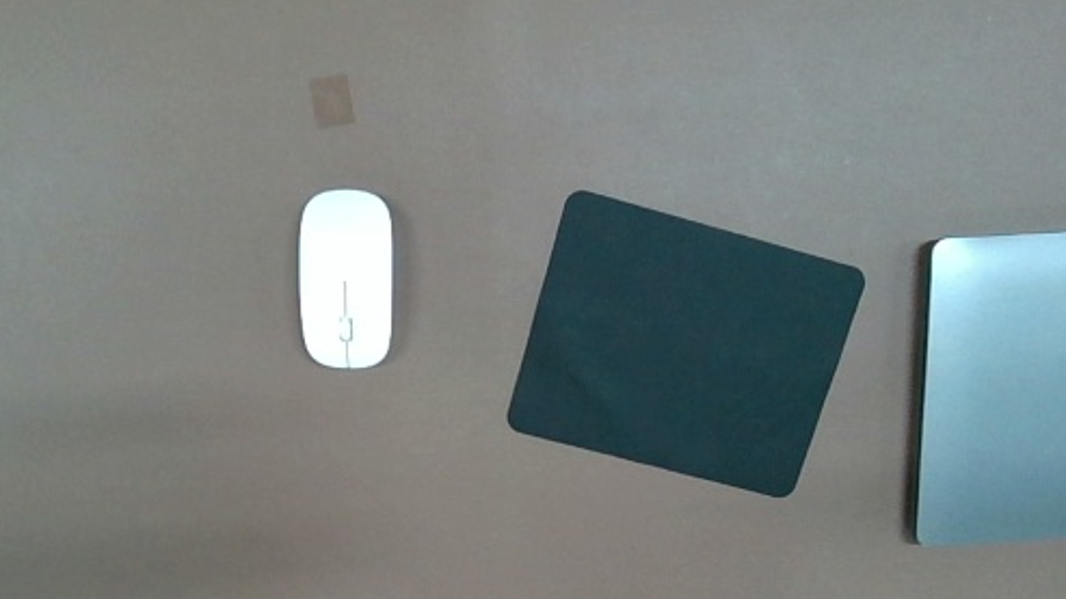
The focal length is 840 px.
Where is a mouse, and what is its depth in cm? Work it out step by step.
Pixel: (349, 228)
Edge pixels: (345, 189), (345, 368)
Size in the image = 368 - 189 = 179 px
Actual size ≈ 11.4 cm
Depth = focal length * actual size / size in the image = 840 * 11.4 / 179 = 53.5 cm
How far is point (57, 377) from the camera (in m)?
0.554
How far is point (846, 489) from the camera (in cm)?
58.4
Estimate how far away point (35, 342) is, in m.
0.549
